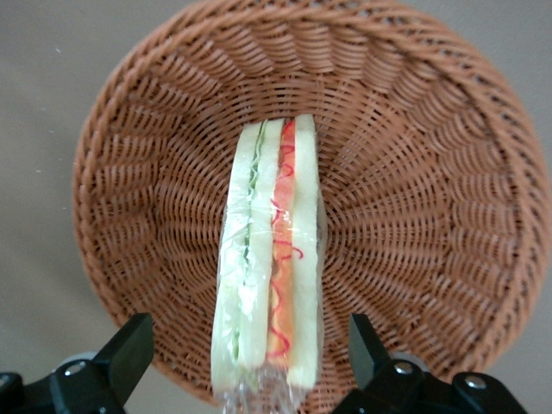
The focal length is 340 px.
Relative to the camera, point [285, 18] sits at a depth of 0.170 metres.
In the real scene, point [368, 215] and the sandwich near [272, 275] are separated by 0.107 metres, point to point.
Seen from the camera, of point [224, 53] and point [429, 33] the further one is point [224, 53].
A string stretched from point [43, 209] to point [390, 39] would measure 0.301 metres.
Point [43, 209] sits 0.290 metres from the camera.
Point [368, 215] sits 0.237 metres from the camera.
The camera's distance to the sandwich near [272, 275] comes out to 0.159 metres.
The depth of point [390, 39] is 0.163 metres.
